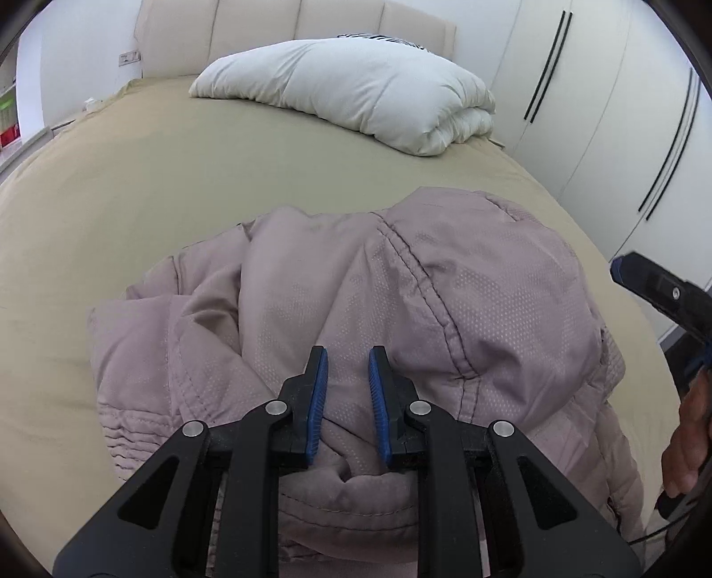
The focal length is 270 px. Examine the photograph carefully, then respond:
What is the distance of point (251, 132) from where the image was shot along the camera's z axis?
20.09 inches

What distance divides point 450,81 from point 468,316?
56.9 centimetres

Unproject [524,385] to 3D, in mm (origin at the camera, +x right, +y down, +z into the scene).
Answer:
(70, 39, 89)

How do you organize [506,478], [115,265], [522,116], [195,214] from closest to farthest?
1. [506,478]
2. [115,265]
3. [195,214]
4. [522,116]

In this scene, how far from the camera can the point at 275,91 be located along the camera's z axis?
0.527 metres

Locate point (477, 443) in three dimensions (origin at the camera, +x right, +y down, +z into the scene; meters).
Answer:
(0.036, 0.044, 0.063)

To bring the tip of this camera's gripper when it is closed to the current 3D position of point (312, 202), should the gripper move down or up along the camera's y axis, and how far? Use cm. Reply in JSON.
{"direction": "up", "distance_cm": 14.8}

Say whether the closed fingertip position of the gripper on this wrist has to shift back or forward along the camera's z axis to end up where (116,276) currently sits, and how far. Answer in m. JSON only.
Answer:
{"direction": "forward", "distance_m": 0.085}

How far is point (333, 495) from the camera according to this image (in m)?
0.075

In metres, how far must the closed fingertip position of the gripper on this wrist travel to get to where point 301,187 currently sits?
0.316

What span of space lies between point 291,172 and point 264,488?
1.420 feet

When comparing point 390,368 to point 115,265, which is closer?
point 390,368

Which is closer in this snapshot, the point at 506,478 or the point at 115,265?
the point at 506,478

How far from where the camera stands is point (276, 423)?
6.8 cm

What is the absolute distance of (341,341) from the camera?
0.404 feet

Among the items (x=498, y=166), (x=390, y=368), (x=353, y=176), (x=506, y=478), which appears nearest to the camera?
(x=506, y=478)

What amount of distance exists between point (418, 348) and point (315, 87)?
609 millimetres

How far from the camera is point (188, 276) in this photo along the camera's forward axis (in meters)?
0.176

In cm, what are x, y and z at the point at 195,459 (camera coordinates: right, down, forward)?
(-3.9, 4.3, 5.0)

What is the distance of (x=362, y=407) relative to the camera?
105mm

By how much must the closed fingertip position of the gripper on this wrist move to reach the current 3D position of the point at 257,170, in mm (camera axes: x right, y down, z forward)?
(-150, -223, 267)

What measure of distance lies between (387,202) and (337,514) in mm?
381

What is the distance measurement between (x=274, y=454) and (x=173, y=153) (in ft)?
1.881

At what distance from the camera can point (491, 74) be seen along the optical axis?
1.383 m

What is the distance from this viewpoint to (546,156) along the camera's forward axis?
1264mm

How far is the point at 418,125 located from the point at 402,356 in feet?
1.592
